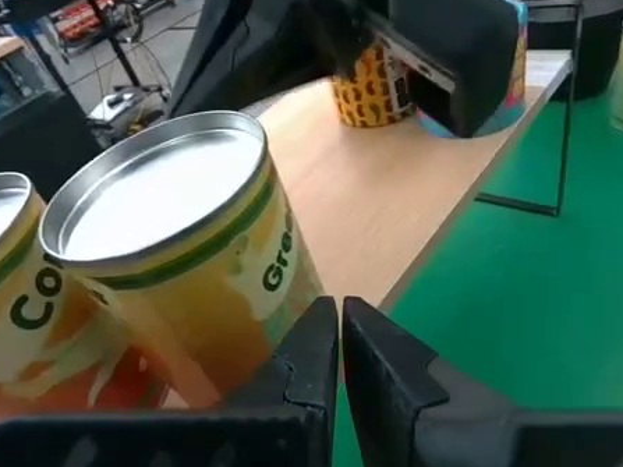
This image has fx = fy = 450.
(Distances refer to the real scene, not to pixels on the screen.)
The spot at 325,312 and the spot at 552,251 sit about 34 cm from each other.
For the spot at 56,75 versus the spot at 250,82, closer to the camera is the spot at 250,82.
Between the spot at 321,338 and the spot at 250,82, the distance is 14 cm.
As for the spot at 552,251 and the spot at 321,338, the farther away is the spot at 552,251.
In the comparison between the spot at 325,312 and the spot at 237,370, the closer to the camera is the spot at 325,312.
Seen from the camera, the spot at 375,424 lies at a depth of 8 cm.
